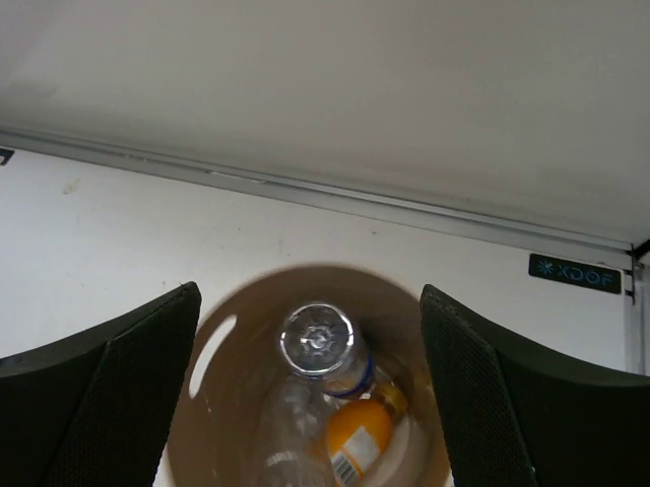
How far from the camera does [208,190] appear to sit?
63.0 centimetres

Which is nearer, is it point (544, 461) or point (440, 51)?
point (544, 461)

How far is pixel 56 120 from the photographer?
0.678 metres

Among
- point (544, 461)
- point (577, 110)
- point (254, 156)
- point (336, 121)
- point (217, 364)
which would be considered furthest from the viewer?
point (254, 156)

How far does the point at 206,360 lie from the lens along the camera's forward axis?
284mm

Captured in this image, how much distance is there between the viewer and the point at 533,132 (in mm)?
415

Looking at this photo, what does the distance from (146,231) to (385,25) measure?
44.9 cm

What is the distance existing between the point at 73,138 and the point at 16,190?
0.129 meters

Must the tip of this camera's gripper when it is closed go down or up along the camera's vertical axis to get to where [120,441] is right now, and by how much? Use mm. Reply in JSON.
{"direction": "down", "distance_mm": 29}

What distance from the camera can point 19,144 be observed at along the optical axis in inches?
28.49

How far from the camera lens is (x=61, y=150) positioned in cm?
70.6

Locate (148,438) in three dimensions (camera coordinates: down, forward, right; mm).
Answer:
(52, 108, -48)

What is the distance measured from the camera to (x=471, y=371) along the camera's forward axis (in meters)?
0.096

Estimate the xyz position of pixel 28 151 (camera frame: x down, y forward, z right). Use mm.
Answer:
(-178, 713, -537)

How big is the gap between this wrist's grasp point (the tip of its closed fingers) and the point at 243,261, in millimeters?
433

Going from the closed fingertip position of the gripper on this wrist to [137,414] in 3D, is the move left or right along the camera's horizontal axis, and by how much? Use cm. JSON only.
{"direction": "left", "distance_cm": 4.2}

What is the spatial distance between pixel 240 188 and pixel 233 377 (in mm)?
367

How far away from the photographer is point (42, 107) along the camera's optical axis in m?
0.656

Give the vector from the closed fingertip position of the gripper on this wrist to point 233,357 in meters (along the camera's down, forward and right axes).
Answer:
(0.069, 0.166, -0.067)

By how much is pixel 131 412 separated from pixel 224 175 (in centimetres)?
57.7

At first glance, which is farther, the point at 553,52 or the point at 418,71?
the point at 418,71

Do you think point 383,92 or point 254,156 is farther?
point 254,156

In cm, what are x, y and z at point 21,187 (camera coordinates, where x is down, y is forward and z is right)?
(-10.7, 67.6, -52.2)

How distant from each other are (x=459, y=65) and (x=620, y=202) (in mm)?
271

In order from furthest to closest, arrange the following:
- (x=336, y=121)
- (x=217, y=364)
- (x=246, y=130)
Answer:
1. (x=246, y=130)
2. (x=336, y=121)
3. (x=217, y=364)

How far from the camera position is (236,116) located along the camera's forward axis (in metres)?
0.530

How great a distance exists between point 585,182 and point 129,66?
57.4cm
